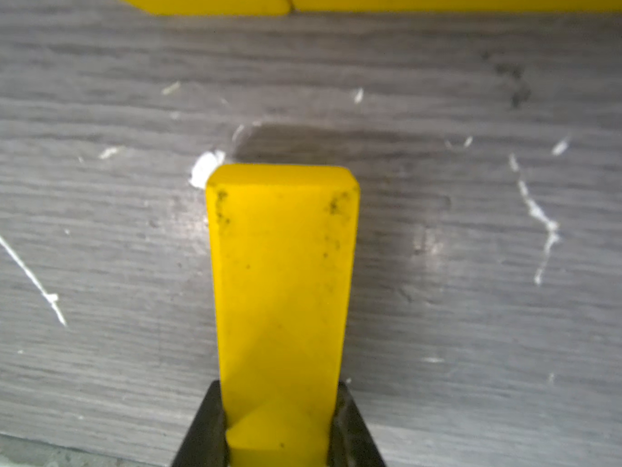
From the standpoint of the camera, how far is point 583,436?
0.313 feet

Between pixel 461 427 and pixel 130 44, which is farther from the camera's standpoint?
pixel 461 427

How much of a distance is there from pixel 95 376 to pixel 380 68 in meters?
0.126

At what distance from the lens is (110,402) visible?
0.109 metres

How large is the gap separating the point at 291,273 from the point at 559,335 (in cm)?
7.2

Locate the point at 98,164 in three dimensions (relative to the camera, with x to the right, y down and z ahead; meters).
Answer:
(-0.053, -0.016, 0.073)

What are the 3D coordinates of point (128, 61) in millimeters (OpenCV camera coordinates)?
(-39, -35, 63)

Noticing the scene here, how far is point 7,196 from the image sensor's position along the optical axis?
0.078 m

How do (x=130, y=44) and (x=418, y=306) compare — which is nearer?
(x=130, y=44)

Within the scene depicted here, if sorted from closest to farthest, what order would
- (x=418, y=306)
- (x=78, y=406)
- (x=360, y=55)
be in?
(x=360, y=55) < (x=418, y=306) < (x=78, y=406)

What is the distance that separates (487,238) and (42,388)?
6.06 inches

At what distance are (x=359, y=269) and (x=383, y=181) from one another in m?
0.022

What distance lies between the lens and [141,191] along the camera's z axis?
75mm

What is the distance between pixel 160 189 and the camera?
74 mm

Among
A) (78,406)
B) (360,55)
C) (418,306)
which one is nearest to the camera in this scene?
(360,55)

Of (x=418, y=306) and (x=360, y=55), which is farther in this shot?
(x=418, y=306)

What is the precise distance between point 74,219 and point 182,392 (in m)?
0.062

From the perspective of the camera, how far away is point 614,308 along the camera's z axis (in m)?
0.078

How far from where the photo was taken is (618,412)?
9.1cm

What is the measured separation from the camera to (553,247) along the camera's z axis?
0.240 ft

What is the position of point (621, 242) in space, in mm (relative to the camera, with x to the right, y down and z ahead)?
(68, 2, 72)

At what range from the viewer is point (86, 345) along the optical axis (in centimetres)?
9.8

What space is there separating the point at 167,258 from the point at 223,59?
5.0 cm
